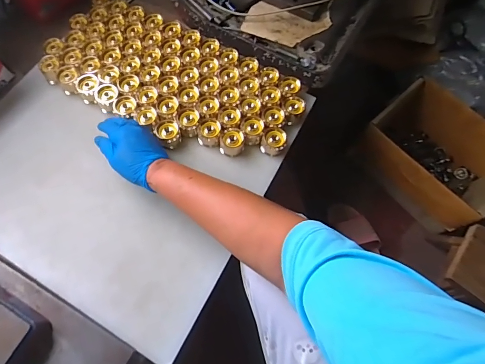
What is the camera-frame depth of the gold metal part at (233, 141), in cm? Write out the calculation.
Edge pixels: (231, 128), (231, 156)
Real span parallel to the image plane ≈ 4.9 cm
Span in the image = 156 - 128 = 28 px
Focal length ≈ 350 px
Depth = focal length * real span / span in the image = 350 * 4.9 / 28 = 61.3 cm
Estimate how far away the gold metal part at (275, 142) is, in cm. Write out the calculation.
Edge pixels: (273, 128), (273, 156)
Real span parallel to the image plane ≈ 4.8 cm
Span in the image = 156 - 128 = 28 px
Depth = focal length * real span / span in the image = 350 * 4.8 / 28 = 60.0 cm
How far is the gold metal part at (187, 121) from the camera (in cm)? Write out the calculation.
Edge pixels: (189, 108), (189, 137)
Real span parallel to the image plane ≈ 5.2 cm
Span in the image = 137 - 108 = 29 px
Depth = focal length * real span / span in the image = 350 * 5.2 / 29 = 62.8 cm
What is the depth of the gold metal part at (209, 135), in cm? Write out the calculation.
Edge pixels: (209, 119), (209, 147)
Real span parallel to the image plane ≈ 4.9 cm
Span in the image = 147 - 119 = 28 px
Depth = focal length * real span / span in the image = 350 * 4.9 / 28 = 61.3 cm
